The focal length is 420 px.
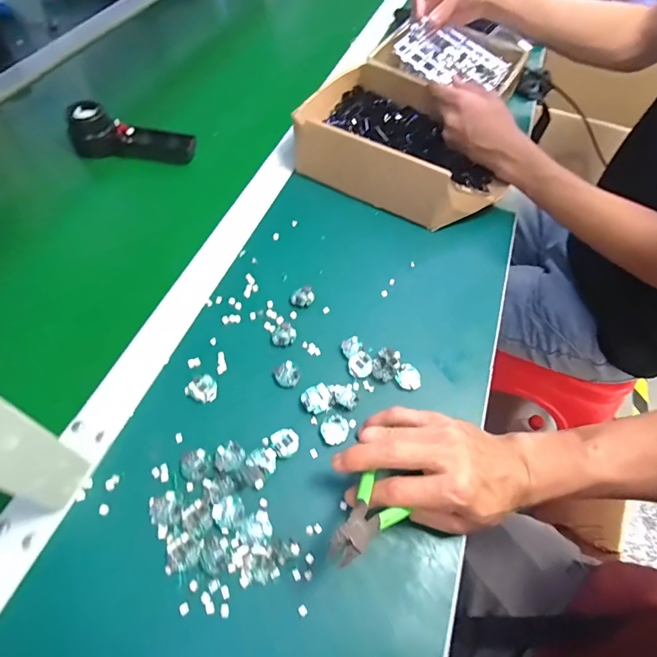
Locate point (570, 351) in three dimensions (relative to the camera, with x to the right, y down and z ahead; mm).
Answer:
(369, 34, 647)

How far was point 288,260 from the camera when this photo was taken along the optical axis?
0.483 m

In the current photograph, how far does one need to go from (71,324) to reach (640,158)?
36.34 inches

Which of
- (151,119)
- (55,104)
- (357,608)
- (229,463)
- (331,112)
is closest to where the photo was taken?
(357,608)

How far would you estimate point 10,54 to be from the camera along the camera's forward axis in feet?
2.185

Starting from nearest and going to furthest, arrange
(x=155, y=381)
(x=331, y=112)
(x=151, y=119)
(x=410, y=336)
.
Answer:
(x=155, y=381), (x=410, y=336), (x=331, y=112), (x=151, y=119)

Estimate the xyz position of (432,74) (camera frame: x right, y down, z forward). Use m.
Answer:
(0.137, -0.337, 0.563)

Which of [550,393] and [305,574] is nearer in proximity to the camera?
[305,574]

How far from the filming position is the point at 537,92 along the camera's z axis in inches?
28.63

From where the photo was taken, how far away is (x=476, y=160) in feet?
1.820

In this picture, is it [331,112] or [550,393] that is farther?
[550,393]

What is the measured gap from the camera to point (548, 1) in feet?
1.947

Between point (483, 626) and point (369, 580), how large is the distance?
23.5cm

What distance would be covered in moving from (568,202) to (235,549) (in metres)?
0.517

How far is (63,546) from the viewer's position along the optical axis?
313 millimetres

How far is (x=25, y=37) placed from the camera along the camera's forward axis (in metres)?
0.684

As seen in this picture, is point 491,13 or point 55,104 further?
point 55,104

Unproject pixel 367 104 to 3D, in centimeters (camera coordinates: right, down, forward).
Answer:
(5.6, -32.2, 61.1)

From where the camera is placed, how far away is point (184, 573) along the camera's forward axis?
311 mm

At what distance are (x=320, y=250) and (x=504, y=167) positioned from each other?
260mm

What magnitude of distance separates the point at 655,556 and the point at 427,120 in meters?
0.864

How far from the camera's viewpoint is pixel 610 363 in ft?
2.085

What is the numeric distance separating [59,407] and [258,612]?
1.786ft
